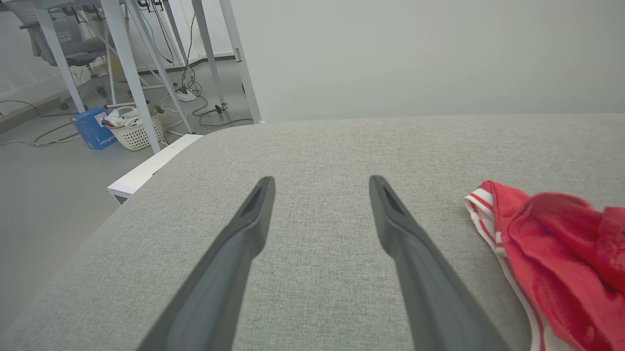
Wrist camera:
What's the distance to the spot at pixel 510,168 from the camera position?
A: 49.5 cm B: 13.8 cm C: 26.1 cm
Answer: C
Depth of the spot at pixel 202,132 from the viewer?
A: 137.8 cm B: 78.4 cm
Answer: A
Tell me which of the spot at pixel 126,46 and the spot at pixel 64,120 is more distant from the lens.
A: the spot at pixel 126,46 B: the spot at pixel 64,120
Answer: B
